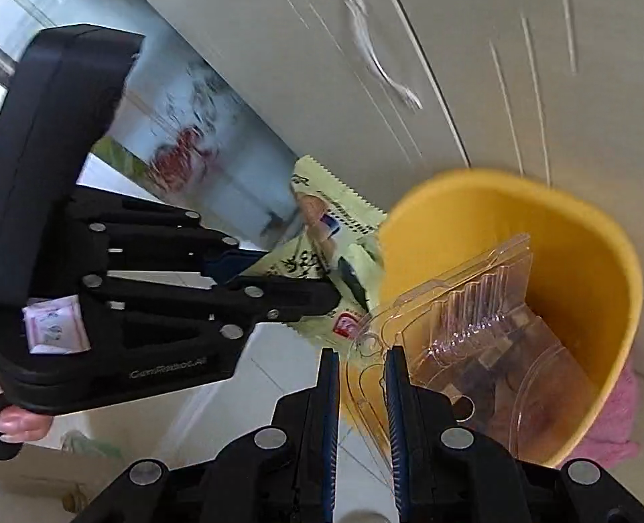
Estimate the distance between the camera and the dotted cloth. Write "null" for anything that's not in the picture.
null
Let me know the depth of point (132,323).
Relative to the camera, point (132,323) sits at a depth of 10.8 cm.
